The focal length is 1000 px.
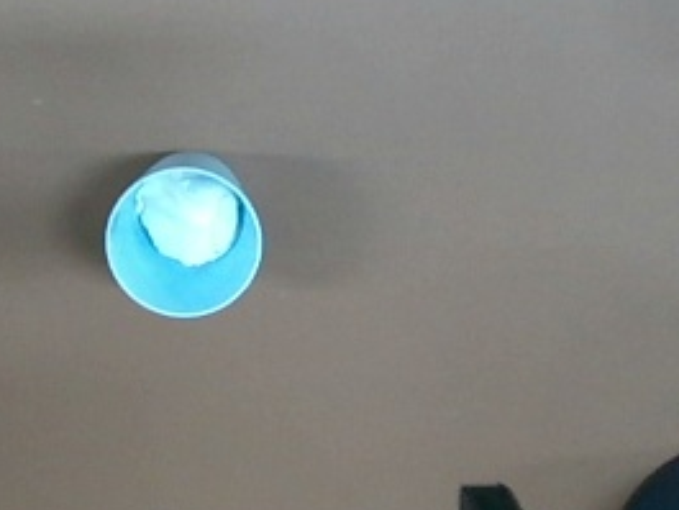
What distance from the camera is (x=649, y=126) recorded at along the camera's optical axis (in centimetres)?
57.1

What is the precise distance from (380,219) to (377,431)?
13.3 cm

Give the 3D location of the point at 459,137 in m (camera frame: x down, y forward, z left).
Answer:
(-0.067, 0.562, -0.066)

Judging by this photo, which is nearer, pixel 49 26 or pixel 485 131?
pixel 49 26

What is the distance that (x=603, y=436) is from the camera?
63.3 centimetres

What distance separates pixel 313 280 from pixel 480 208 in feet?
0.340

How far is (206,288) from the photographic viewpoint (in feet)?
1.704

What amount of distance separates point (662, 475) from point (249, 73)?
35.0 cm

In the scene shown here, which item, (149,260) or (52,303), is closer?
(149,260)

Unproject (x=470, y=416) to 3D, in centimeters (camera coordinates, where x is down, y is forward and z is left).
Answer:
(9.5, 61.9, -7.6)

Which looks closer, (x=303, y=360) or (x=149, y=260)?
(x=149, y=260)

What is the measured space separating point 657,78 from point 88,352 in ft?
1.181

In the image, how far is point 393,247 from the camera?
579 millimetres

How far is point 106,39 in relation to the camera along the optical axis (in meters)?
0.524

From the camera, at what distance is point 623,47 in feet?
1.818

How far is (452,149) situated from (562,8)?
9.7cm

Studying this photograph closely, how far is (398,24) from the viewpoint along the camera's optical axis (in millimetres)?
538

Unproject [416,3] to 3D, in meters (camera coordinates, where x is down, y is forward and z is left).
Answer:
(-0.137, 0.535, -0.041)

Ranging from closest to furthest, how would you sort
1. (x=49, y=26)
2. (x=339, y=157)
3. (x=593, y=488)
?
(x=49, y=26), (x=339, y=157), (x=593, y=488)

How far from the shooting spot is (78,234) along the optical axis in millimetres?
559

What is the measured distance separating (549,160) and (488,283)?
0.261 ft

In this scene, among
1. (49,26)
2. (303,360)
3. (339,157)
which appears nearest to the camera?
(49,26)

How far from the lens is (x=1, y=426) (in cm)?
59.3
